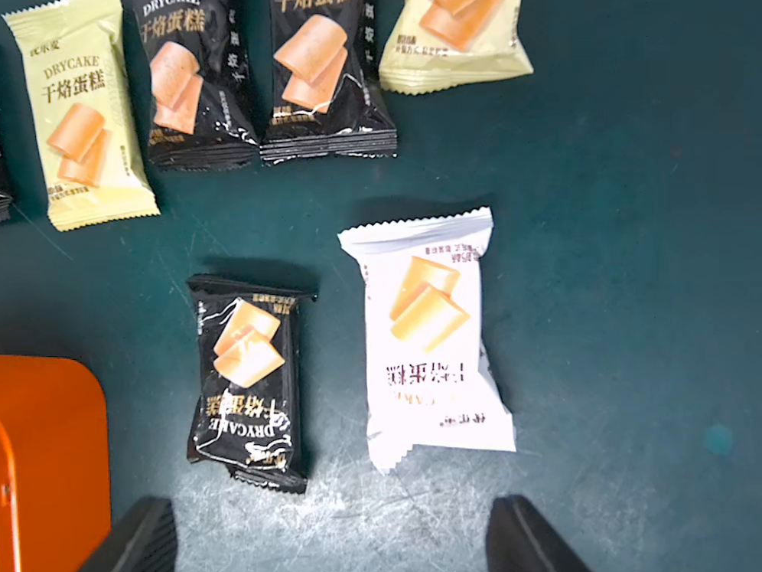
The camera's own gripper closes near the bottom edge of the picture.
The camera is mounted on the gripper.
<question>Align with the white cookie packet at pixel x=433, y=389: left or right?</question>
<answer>right</answer>
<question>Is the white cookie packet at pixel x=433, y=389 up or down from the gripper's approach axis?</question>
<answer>down</answer>
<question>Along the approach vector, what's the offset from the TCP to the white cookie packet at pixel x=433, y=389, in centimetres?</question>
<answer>8.7 centimetres</answer>
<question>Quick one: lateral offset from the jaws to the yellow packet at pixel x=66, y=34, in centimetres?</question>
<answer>left: 10.7 centimetres</answer>
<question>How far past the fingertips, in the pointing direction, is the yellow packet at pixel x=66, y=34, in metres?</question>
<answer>0.177 metres</answer>
